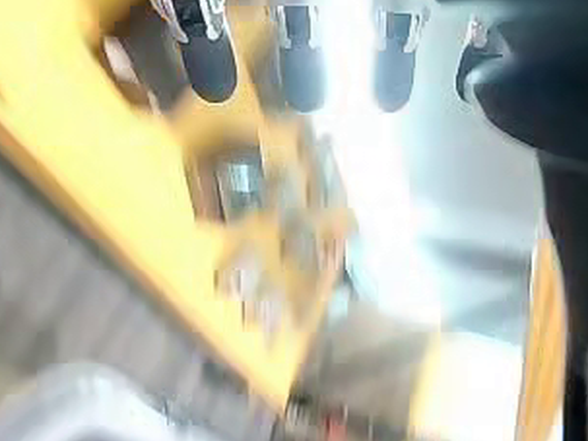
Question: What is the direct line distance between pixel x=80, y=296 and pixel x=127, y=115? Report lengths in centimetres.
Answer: 41.9 cm

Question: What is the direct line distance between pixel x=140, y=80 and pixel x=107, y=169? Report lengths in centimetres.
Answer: 10.8 cm

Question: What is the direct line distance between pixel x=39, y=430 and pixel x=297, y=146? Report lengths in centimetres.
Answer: 77.7 cm

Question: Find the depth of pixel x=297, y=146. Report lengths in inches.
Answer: 39.7 in

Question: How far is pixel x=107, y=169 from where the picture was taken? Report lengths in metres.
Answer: 0.654 m

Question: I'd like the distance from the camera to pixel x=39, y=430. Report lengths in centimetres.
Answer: 27.1 cm

